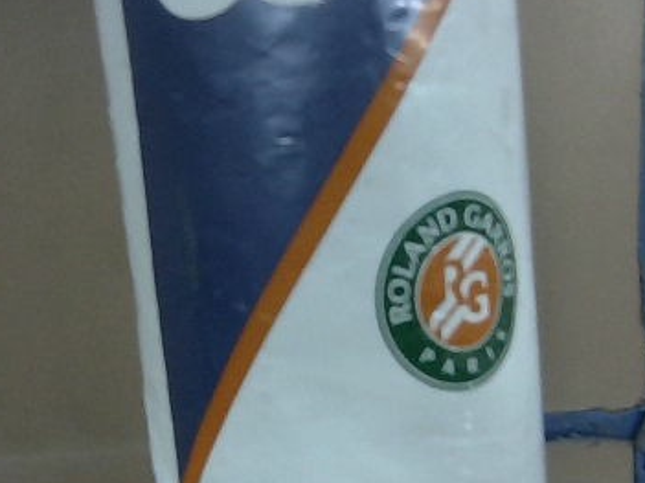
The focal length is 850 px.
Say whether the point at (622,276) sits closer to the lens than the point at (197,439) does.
no

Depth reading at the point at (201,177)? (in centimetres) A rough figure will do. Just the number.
12

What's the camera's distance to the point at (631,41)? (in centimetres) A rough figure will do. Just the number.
22

